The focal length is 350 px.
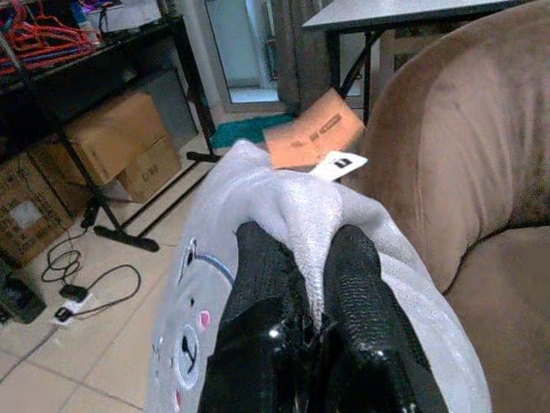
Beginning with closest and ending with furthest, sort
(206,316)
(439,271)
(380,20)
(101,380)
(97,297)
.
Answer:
1. (206,316)
2. (439,271)
3. (380,20)
4. (101,380)
5. (97,297)

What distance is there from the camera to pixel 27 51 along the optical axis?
1.064m

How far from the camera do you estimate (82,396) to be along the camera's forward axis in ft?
3.111

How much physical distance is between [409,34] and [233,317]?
1.498 meters

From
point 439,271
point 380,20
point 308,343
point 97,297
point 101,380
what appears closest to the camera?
point 308,343

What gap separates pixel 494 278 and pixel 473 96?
304 millimetres

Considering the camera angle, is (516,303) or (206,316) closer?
(206,316)

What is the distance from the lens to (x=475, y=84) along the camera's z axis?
22.20 inches

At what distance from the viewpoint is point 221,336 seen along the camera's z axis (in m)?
0.063

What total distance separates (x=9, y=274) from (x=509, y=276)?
1419mm

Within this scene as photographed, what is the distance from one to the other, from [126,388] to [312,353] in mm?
1086

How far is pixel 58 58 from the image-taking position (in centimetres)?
106.7

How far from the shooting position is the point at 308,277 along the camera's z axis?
67mm

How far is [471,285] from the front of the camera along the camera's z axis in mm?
584

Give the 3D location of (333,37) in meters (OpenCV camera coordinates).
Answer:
(0.144, -0.424, 0.877)

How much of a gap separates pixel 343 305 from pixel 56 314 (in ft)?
4.374

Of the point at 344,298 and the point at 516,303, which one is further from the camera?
the point at 516,303

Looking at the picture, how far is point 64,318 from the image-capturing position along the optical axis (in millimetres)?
1118

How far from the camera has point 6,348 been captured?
3.676 ft

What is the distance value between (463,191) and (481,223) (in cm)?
11.4

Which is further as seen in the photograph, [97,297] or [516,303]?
[97,297]

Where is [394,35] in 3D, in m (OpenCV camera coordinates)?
(0.447, -0.644, 1.317)

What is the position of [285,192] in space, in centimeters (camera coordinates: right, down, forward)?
(0.2, -0.3, 8.3)
